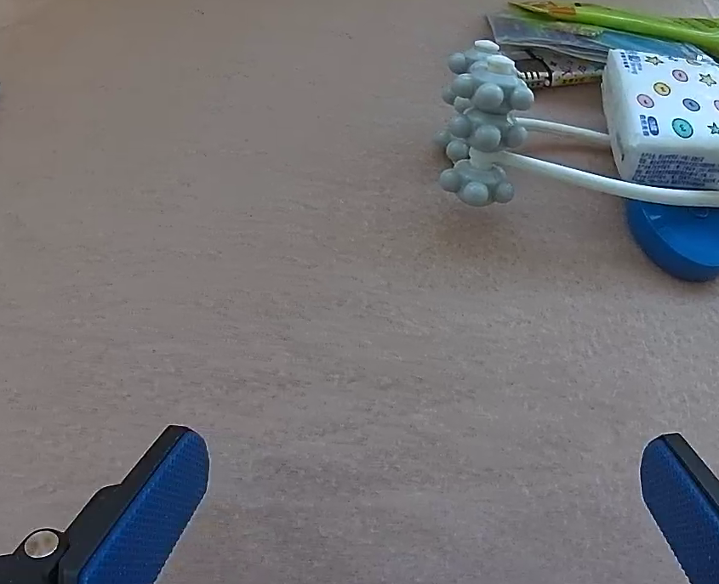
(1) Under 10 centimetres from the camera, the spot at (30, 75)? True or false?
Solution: False.
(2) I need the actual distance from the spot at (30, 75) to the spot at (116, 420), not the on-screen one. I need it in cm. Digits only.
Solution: 21.1
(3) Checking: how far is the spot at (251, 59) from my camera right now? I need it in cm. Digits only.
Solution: 23.2
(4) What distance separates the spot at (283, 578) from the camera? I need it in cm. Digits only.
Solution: 13.5
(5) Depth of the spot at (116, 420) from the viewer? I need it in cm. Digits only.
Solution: 15.6
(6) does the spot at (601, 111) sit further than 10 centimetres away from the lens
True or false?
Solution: True.
